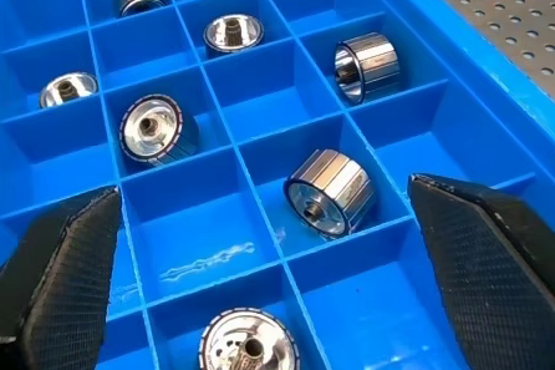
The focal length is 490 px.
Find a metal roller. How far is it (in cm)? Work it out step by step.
Pixel: (331, 193)
Opposite edges: (302, 164), (360, 222)
Span in pixels = √((360 - 302)² + (222 - 164)²) = 82 px
Real span ≈ 3.3 cm
Distance = focal length · real span / span in pixels = 490 · 3.3 / 82 = 19.7 cm
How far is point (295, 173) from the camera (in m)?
0.208
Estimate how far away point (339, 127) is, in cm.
21.9
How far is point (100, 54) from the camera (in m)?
0.278
